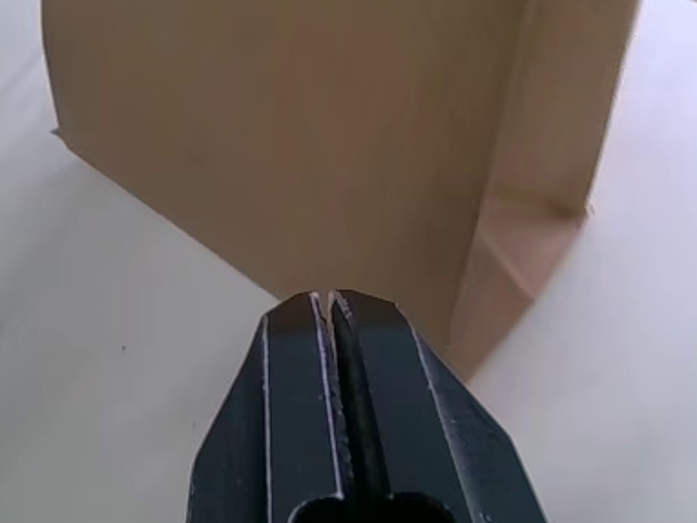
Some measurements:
How far off is the spot at (595, 279) from whoever took this picture? Use a full sentence.
Along the camera's viewing axis, the spot at (595, 279) is 232 millimetres out.
What's the camera depth reading for the spot at (455, 505)? Use a full sentence.
The estimated depth of the spot at (455, 505) from the camera is 62 millimetres.
Hey, which is nearer the camera, the spot at (73, 250) or the spot at (382, 336)? Use a full sentence.
In the comparison between the spot at (73, 250) and the spot at (382, 336), the closer to the camera is the spot at (382, 336).
Is the spot at (276, 358) more distant from the camera than 40 millimetres? (yes/no)
yes
Estimate the camera's range to the spot at (440, 385). Use a full sentence.
Along the camera's viewing axis, the spot at (440, 385) is 74 millimetres out.
How far away does the spot at (179, 201) sit from the point where this was shot? Use a full sentence.
The spot at (179, 201) is at a depth of 245 millimetres.
Can you estimate how far the spot at (455, 505) is from the spot at (382, 336)? Use a full sentence.
The segment joining the spot at (382, 336) and the spot at (455, 505) has a length of 21 millimetres.
Can you estimate how far the spot at (440, 385) is from the spot at (179, 201)? Use a full sentence.
The spot at (179, 201) and the spot at (440, 385) sit about 187 millimetres from each other.
